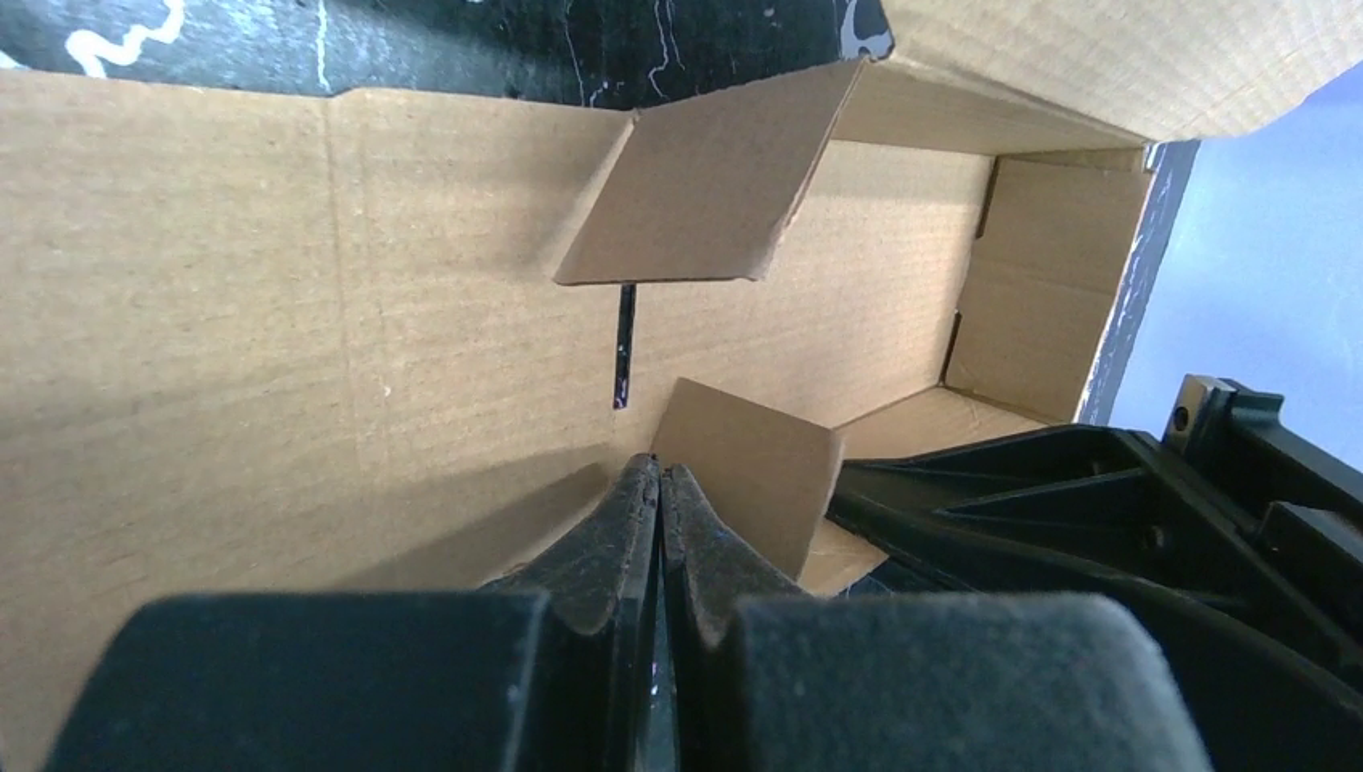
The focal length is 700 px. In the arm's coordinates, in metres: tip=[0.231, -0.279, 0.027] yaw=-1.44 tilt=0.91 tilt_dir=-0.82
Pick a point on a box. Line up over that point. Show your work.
Box: pixel (309, 369)
Where the gripper would land: (619, 456)
Error right in the image ≈ -0.060 m
Error up in the image ≈ 0.037 m
Image right, in the arm's axes = (cos(yaw), sin(yaw)) = (cos(-1.44), sin(-1.44)) = (0.130, -0.991)
Image up, in the arm's axes = (-sin(yaw), cos(yaw)) = (0.991, 0.130)
Move = error right × image right + error up × image up = -0.060 × (0.130, -0.991) + 0.037 × (0.991, 0.130) = (0.029, 0.064) m
New position = tip + move = (0.231, -0.279) + (0.029, 0.064) = (0.260, -0.215) m
Distance to move = √(0.029² + 0.064²) = 0.070 m
Already lined up (within 0.02 m)? 0.070 ≥ 0.02, so no
